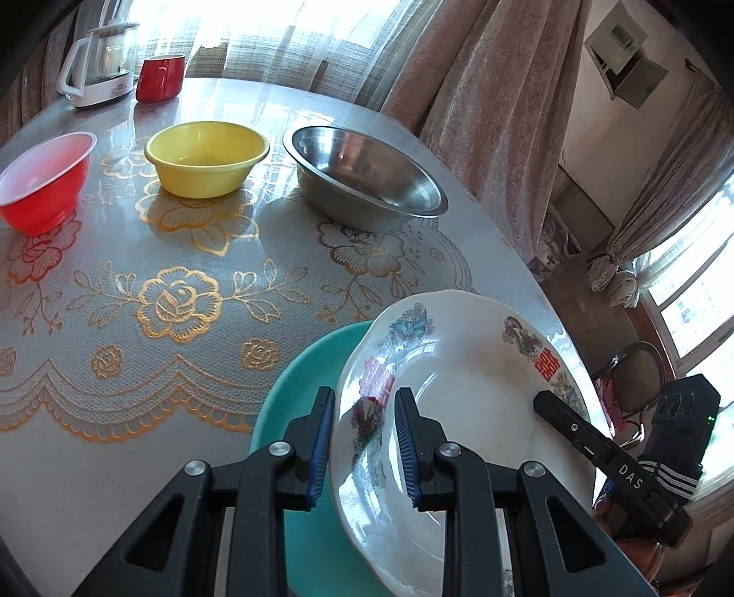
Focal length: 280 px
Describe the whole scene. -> A table with a floral-patterned, glossy covering holds several bowls, a red mug, a kettle and some plates. Black gripper jaws are at a white patterned plate in the foreground, next to a teal one. Curtained windows stand behind the table, and a chair and another black device are visible on the right.
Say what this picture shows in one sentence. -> A black gripper reaches for a white decorated plate on a table set with colorful bowls, a mug and a kettle.
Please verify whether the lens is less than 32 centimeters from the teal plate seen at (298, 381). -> yes
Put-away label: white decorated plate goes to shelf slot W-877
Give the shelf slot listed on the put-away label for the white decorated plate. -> The listed shelf slot is W-877.
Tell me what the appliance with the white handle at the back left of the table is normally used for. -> Boiling water
